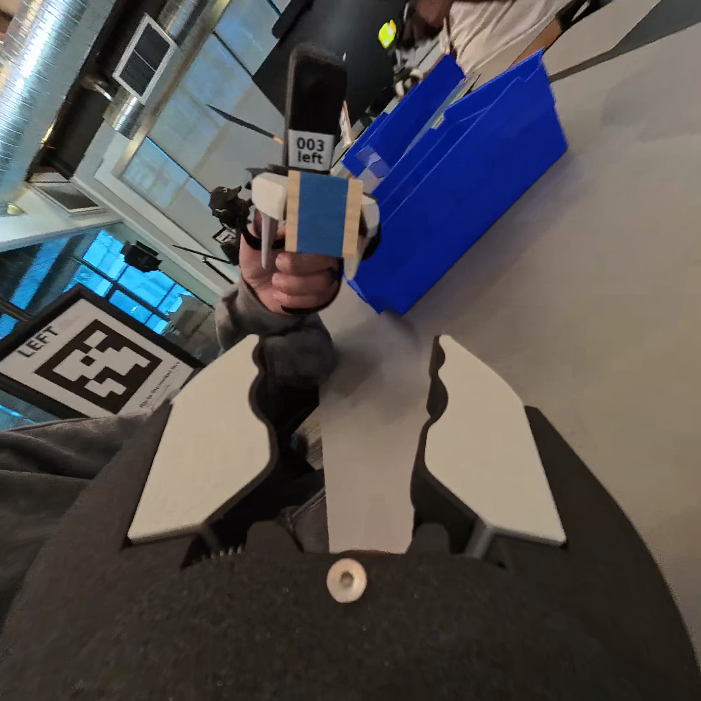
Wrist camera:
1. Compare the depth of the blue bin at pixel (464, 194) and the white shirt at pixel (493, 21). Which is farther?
The white shirt.
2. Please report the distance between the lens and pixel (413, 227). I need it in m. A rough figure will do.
0.36m.
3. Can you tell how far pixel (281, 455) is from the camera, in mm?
541mm.
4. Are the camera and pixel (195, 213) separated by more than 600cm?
Nope.
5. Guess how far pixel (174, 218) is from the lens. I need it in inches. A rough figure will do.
190in.
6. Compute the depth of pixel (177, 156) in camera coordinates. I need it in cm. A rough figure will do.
449cm.
